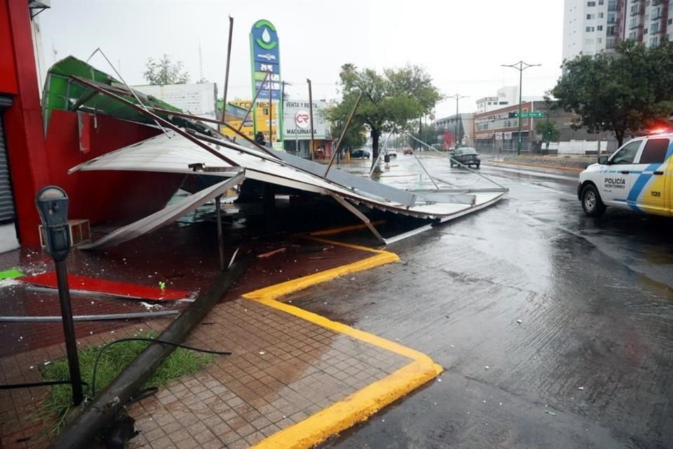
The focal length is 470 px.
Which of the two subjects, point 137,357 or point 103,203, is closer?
point 137,357

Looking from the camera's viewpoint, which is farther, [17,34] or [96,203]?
[96,203]

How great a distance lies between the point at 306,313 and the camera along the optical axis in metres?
5.29

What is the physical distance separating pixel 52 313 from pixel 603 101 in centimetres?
2723

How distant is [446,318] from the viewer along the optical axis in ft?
17.2

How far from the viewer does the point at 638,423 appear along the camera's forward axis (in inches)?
129

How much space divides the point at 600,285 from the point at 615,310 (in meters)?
1.00

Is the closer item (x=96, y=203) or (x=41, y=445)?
(x=41, y=445)

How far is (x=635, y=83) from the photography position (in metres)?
24.1

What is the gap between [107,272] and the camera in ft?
22.7

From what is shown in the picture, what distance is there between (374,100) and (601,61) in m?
13.7

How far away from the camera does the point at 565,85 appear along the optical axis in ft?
88.2

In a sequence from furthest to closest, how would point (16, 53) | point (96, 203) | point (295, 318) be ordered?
point (96, 203) > point (16, 53) > point (295, 318)

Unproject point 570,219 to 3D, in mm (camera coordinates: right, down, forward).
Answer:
(5784, -112, 11508)

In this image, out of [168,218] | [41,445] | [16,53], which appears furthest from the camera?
[16,53]

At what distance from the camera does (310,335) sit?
184 inches

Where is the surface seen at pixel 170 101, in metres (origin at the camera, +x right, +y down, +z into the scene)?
(-10.62, -7.88, 29.88)

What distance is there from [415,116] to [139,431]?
31030 mm

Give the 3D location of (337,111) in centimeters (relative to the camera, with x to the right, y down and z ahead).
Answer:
(8, -804, 3334)

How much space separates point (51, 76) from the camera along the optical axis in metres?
8.30

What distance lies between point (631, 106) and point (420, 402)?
26.6 meters

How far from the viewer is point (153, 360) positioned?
3.75m

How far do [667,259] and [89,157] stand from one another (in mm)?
10827
